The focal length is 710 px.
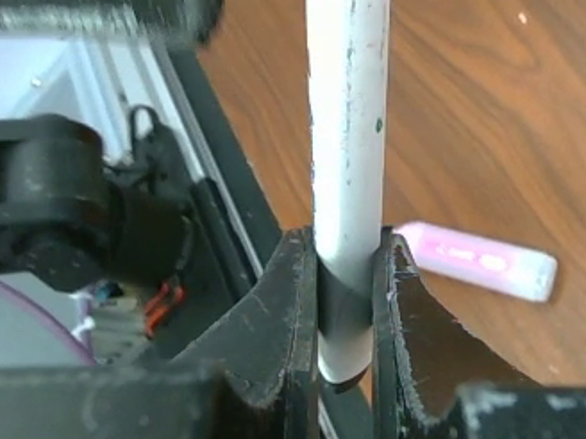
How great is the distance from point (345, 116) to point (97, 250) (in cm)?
33.0

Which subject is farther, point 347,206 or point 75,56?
point 75,56

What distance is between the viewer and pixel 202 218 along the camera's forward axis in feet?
1.601

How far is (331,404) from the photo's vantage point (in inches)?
15.71

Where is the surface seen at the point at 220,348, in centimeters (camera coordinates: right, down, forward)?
(-0.9, 1.6, 8.8)

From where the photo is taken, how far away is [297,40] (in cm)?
48.6

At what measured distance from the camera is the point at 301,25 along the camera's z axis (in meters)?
0.487

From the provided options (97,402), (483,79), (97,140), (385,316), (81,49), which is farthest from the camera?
(81,49)

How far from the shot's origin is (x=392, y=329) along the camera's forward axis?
0.306ft

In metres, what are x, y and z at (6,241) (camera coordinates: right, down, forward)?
(-0.149, 0.011, 0.381)

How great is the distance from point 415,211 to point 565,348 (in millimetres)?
111

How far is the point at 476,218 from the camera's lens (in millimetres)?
366

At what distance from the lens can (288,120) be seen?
0.472m

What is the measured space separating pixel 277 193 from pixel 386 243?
1.093 ft

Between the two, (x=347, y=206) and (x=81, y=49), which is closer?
(x=347, y=206)

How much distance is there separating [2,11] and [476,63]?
1.056 feet

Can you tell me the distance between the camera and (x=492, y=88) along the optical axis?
0.377m

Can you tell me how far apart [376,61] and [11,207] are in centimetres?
31.5

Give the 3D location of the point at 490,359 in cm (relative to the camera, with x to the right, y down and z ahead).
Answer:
(2.3, 1.7, 8.3)

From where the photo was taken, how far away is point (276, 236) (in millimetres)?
454

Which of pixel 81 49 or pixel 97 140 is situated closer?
pixel 97 140

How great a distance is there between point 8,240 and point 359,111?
1.043ft

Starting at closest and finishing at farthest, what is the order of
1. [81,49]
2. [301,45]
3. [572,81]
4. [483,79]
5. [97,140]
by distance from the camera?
1. [572,81]
2. [483,79]
3. [97,140]
4. [301,45]
5. [81,49]
